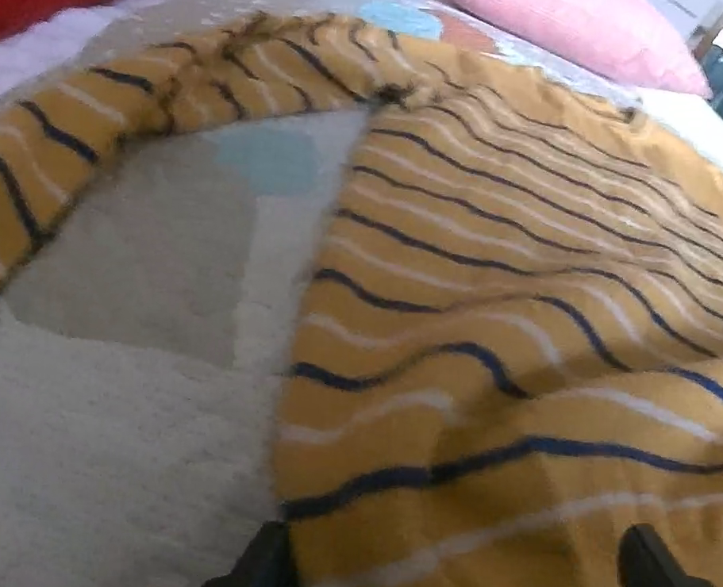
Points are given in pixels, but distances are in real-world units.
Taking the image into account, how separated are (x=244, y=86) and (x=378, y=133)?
7.7cm

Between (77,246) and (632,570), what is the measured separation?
0.198 meters

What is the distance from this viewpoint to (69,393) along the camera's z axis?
0.123 m

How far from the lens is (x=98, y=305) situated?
0.145m

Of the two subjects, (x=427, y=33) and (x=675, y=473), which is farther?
(x=427, y=33)

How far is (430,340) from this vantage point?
14.8 cm

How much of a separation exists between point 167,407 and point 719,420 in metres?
0.191

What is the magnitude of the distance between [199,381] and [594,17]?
0.619 metres

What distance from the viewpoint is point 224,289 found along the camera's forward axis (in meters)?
0.164

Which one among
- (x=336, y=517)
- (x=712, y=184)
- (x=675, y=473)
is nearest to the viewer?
(x=336, y=517)

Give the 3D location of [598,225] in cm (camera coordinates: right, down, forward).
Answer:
(13.5, -4.5, 26.1)

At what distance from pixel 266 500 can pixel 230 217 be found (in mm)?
112

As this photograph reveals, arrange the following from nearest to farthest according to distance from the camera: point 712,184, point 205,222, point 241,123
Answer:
point 205,222
point 241,123
point 712,184

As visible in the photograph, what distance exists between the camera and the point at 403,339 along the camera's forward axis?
151mm

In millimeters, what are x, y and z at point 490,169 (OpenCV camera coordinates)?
(66, -69, 253)

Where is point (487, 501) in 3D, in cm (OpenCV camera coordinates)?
(3.1, 5.1, 11.0)

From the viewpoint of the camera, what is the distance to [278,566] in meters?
0.093

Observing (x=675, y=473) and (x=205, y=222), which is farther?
(x=205, y=222)

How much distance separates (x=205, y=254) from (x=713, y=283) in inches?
11.82

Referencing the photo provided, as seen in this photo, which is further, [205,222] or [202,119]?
[202,119]

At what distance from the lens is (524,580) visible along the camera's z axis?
0.324ft

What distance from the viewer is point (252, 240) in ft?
0.604

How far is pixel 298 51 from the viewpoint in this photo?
277mm
